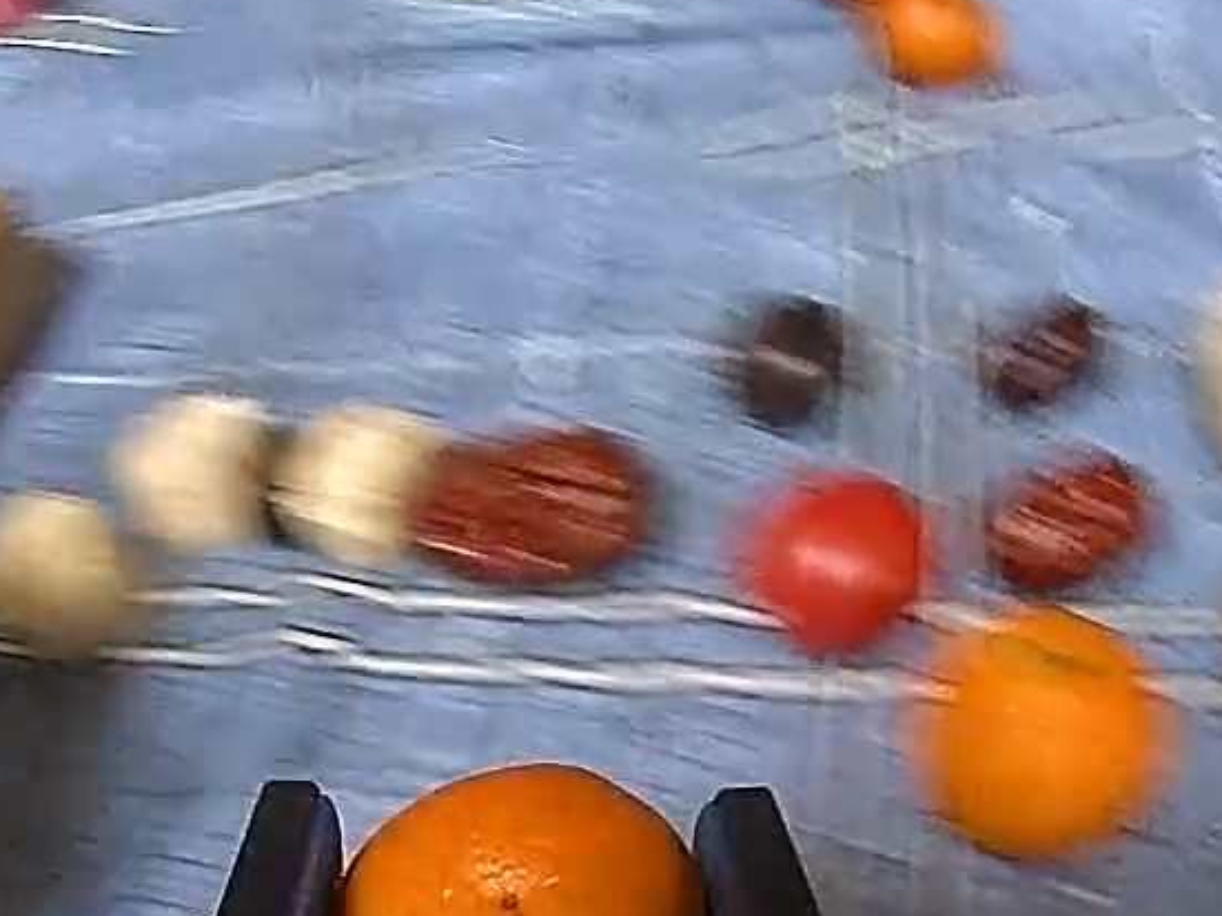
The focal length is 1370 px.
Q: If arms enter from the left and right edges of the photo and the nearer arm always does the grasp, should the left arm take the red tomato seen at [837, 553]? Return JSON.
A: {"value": "no"}
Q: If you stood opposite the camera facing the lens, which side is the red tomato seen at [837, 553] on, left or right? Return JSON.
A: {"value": "left"}
